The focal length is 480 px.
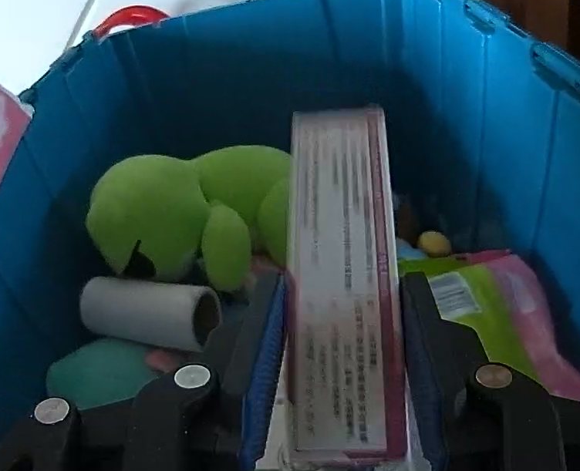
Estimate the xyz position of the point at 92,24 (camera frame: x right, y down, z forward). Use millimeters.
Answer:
(-336, -333, 683)

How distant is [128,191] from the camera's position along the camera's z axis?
13.01 inches

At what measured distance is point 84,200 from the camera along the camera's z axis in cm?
40.3

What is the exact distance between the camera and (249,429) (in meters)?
0.077

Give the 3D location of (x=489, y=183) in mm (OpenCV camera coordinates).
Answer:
(147, -36, 329)

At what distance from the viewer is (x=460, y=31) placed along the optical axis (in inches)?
13.14

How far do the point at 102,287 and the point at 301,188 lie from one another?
9.48 inches

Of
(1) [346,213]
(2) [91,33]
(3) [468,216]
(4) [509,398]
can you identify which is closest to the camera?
(4) [509,398]

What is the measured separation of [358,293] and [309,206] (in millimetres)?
28

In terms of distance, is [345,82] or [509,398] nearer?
[509,398]

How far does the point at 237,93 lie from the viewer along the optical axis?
0.540 meters

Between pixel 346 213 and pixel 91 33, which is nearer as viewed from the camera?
pixel 346 213

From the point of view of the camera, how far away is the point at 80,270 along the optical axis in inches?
14.84

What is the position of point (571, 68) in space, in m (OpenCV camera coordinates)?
(0.145, -0.082, 0.203)

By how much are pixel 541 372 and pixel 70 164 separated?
39.0 centimetres

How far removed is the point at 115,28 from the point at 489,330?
63.5 cm

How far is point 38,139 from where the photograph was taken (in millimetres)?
348

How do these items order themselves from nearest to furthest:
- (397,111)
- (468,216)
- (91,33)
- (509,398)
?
(509,398), (468,216), (91,33), (397,111)

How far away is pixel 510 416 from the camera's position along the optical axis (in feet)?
0.218

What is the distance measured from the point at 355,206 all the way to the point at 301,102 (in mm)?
443

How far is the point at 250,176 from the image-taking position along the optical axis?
1.227ft

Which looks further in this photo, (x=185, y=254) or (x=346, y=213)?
(x=185, y=254)
